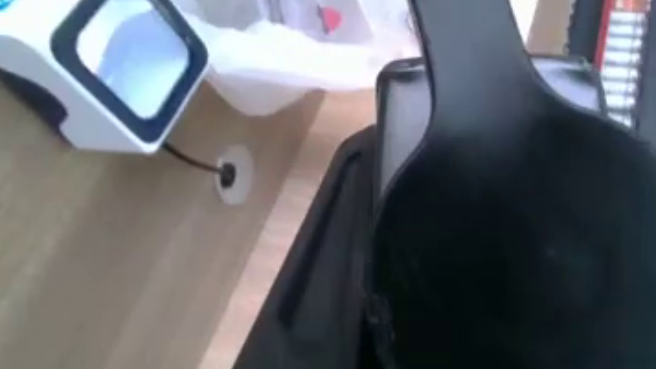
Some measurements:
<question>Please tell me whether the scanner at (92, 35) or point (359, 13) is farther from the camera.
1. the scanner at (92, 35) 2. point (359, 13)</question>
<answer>2</answer>
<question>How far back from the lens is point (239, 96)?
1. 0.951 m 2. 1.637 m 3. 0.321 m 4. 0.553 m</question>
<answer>4</answer>
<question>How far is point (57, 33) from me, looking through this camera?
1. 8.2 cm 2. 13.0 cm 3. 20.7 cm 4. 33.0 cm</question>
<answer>4</answer>
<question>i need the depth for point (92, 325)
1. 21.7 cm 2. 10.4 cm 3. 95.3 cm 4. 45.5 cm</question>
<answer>4</answer>
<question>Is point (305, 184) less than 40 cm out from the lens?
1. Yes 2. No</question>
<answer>2</answer>
